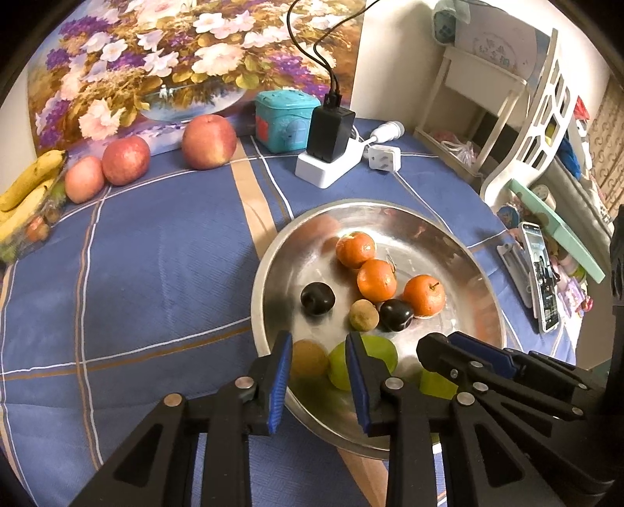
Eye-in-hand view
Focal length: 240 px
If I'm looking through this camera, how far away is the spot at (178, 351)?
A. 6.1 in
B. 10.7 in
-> A
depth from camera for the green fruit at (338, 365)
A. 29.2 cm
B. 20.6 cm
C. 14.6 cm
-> C
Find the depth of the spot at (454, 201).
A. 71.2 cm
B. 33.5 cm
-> B
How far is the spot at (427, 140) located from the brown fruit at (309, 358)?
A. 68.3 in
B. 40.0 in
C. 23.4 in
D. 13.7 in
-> C
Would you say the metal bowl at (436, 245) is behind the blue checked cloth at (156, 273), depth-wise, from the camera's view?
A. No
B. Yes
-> B
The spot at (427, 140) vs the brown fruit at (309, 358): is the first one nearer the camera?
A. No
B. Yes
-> A
